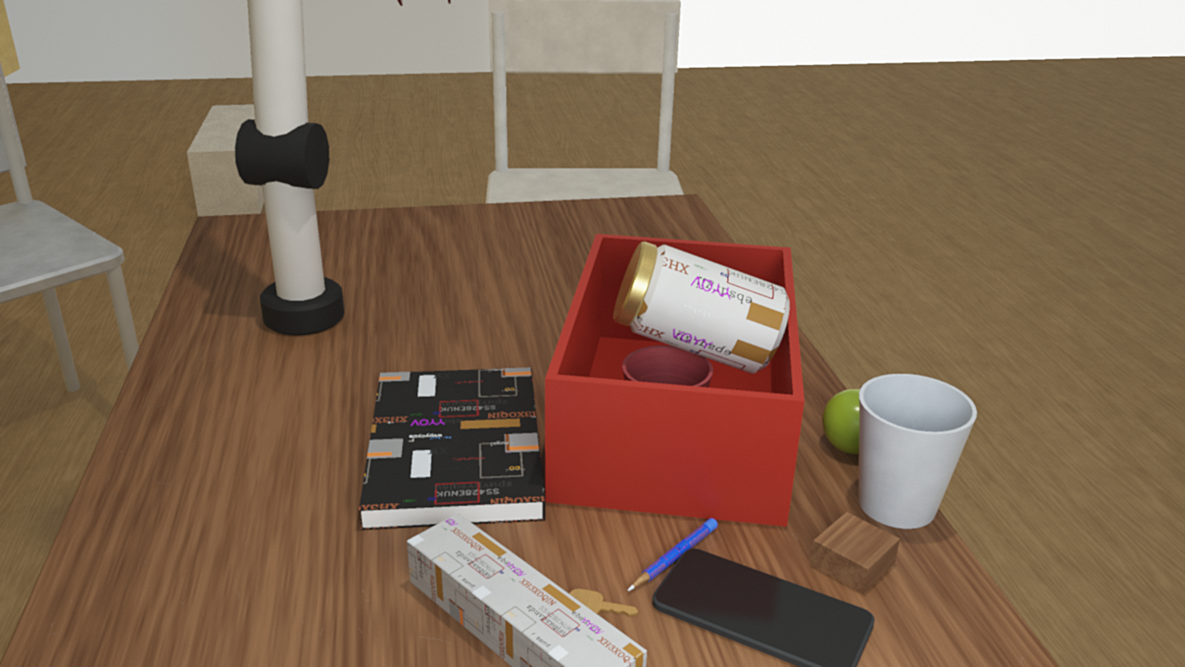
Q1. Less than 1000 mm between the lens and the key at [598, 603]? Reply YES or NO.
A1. YES.

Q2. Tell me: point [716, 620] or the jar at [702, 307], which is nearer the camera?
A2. Point [716, 620].

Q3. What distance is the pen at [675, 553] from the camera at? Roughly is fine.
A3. 784 mm.

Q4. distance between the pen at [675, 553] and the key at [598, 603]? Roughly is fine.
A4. 78 mm.

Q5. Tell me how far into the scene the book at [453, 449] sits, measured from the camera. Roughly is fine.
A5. 880 mm.

